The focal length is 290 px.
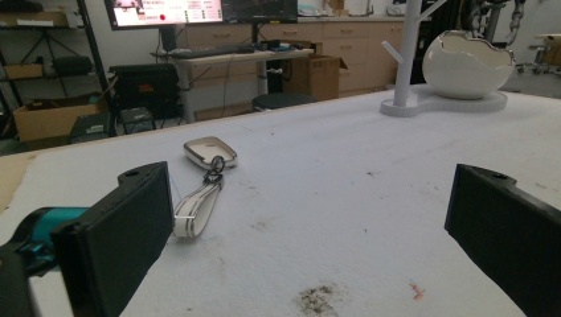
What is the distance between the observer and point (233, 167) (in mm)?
302

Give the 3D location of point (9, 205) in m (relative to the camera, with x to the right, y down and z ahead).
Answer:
(-0.234, 0.041, 0.247)

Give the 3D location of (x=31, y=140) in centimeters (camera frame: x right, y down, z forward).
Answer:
(-166.9, -12.0, 190.4)

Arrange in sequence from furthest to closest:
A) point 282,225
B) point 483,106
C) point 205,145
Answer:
point 483,106
point 205,145
point 282,225

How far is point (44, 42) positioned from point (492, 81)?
3.10 metres

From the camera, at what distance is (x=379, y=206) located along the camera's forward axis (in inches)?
9.11

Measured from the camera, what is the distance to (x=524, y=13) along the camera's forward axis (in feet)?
10.90

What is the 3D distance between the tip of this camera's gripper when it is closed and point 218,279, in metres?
0.10

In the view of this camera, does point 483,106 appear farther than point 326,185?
Yes

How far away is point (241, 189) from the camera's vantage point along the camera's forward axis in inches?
10.27

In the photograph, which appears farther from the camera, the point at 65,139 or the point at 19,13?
the point at 19,13

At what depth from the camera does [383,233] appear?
0.20 m

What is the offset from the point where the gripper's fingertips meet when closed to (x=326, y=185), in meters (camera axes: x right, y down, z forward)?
(0.032, 0.017, 0.150)

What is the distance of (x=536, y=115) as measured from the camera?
43.8cm

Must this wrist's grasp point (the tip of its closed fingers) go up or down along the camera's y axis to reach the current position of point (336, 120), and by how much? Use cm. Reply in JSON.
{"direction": "up", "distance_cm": 6.5}

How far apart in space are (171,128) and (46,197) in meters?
0.19

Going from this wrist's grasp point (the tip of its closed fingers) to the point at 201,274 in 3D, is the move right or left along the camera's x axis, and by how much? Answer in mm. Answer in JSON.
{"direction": "left", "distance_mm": 57}

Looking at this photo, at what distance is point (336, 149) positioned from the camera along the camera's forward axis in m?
0.34

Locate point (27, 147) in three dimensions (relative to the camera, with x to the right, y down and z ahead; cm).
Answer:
(-168.5, -7.5, 189.3)

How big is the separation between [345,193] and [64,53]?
120.43 inches

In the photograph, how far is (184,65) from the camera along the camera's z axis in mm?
1416

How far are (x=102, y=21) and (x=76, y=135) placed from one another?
1.65 metres

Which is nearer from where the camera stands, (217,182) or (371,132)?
(217,182)

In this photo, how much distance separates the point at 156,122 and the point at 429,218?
248.6 cm

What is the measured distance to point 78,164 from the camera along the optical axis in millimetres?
319

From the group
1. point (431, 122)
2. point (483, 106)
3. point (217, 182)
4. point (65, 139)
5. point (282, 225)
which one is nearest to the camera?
point (282, 225)

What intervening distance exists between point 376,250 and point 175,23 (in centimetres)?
167.5
